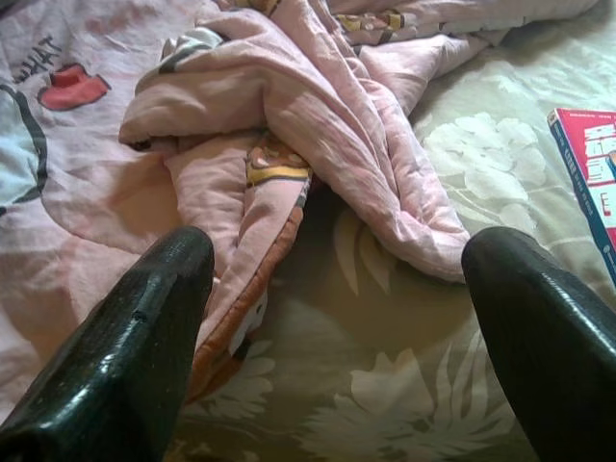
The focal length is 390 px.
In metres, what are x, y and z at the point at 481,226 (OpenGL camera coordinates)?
(0.134, 0.005, -0.305)

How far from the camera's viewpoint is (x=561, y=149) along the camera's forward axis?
0.36m

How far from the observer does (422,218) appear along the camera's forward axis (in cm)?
28.0

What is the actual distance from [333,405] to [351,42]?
0.38m

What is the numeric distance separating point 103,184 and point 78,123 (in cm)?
10.2

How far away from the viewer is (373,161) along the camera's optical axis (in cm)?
27.0

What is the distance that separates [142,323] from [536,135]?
41.1 centimetres

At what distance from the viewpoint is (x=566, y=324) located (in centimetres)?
6.4

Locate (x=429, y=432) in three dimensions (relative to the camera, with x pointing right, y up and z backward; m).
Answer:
(0.085, -0.144, -0.279)

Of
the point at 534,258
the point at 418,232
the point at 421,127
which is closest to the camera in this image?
the point at 534,258

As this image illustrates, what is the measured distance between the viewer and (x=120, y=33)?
458 mm

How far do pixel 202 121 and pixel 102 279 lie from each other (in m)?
0.13

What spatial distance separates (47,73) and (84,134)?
10.3 centimetres

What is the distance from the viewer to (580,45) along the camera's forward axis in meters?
0.49

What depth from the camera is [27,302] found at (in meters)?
0.26

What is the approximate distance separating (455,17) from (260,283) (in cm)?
40.2

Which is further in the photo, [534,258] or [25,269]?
[25,269]

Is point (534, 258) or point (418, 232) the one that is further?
point (418, 232)

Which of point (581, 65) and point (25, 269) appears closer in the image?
point (25, 269)

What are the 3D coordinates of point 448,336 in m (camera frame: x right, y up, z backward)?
(0.093, -0.070, -0.263)

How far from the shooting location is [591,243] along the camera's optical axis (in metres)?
0.29

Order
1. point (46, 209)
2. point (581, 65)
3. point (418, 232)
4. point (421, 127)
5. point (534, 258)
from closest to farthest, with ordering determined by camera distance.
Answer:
point (534, 258) < point (418, 232) < point (46, 209) < point (421, 127) < point (581, 65)

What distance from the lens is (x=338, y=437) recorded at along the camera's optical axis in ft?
0.98
